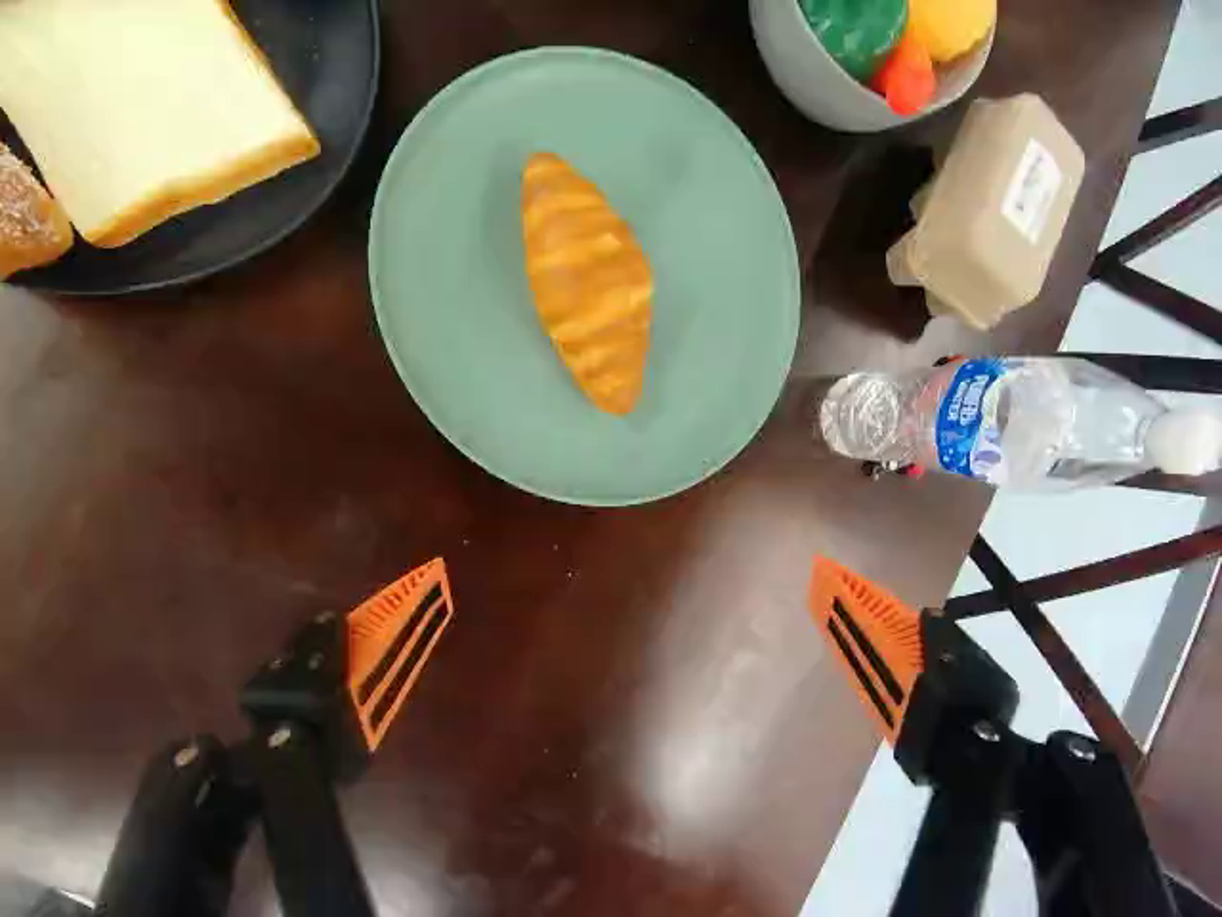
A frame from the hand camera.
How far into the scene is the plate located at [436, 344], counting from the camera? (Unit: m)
Roughly 0.250 m from the viewpoint.
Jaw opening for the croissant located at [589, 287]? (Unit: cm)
Best guess: 6.5 cm.
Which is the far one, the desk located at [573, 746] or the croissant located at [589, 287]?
It would be the desk.
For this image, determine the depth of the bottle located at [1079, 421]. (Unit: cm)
That's 19.7 cm.
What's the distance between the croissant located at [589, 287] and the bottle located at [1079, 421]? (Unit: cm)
My estimate is 23.4 cm.
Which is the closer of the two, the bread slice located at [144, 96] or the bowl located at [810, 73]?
I'd say the bread slice.
